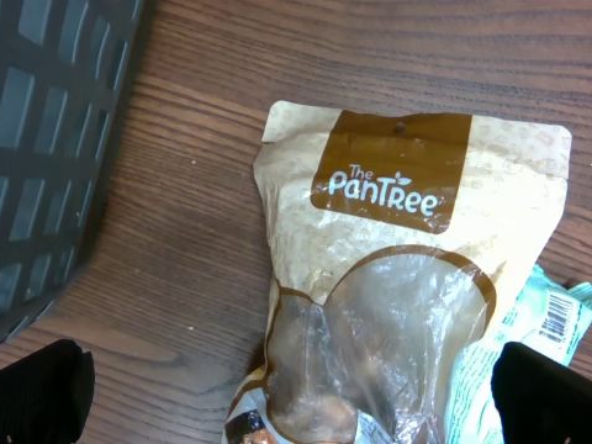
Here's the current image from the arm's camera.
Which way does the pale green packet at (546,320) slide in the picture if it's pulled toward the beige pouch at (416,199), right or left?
left
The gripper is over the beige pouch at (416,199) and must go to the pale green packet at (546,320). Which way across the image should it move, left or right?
right
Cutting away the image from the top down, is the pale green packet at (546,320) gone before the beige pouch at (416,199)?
no
